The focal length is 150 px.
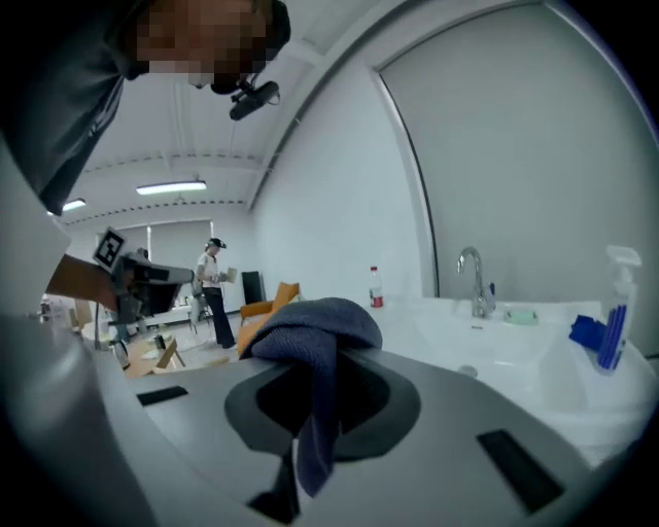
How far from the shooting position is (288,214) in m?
1.824

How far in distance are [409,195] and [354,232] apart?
0.419 meters

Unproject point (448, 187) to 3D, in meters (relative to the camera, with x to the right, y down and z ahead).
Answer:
(0.621, -0.415, 0.646)

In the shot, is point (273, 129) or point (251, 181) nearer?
point (273, 129)

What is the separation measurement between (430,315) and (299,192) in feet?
5.237

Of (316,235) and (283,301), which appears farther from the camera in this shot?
(283,301)

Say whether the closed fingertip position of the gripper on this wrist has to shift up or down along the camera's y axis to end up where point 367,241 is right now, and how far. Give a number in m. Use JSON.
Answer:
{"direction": "up", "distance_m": 0.211}

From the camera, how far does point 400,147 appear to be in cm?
67.0

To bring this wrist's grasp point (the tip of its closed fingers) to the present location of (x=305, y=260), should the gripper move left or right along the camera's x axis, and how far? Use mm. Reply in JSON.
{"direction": "left", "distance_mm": 250}

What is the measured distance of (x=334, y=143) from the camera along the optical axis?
1032 mm

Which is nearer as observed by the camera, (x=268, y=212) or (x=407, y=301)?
(x=407, y=301)

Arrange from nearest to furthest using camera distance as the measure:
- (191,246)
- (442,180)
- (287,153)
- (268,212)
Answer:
(442,180), (287,153), (268,212), (191,246)

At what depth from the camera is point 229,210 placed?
3.444m

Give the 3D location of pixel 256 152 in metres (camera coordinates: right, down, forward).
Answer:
(-1.127, -1.770, 1.959)

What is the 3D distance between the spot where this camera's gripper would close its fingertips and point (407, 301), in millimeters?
749

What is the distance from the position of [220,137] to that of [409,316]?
9.018 feet

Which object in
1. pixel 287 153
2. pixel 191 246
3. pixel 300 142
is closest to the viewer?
pixel 300 142

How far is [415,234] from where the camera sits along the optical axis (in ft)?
2.238

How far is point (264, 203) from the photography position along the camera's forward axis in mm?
2731

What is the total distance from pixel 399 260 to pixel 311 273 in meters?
0.941

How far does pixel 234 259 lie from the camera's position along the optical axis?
351.6 cm

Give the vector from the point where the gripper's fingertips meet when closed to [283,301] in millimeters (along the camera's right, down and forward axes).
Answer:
(-514, 332, 1590)

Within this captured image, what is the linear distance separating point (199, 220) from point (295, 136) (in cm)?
328.6

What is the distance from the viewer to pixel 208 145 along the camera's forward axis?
1.491 m

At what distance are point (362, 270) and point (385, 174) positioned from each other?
58.8cm

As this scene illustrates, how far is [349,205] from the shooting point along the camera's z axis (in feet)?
3.308

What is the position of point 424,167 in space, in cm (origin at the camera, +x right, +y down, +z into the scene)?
(54.3, -57.2, 71.8)
